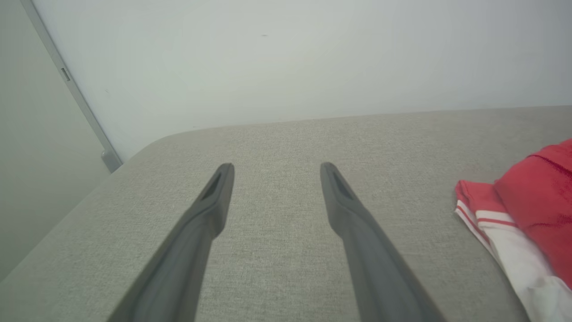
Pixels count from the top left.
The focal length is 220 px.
In camera coordinates, the surface at (114, 266) has a depth of 21.7 cm.
In camera coordinates, the surface at (59, 190) has a depth of 61.8 cm.
In camera coordinates, the surface at (271, 102) has a depth of 62.6 cm.
In camera coordinates, the surface at (447, 240) has a depth of 19.2 cm.
In camera coordinates, the surface at (245, 113) has a depth of 65.5 cm.
In camera coordinates, the surface at (371, 178) has a depth of 26.8 cm.
The surface at (59, 190) and the surface at (245, 113) sit about 60.0 cm from each other.
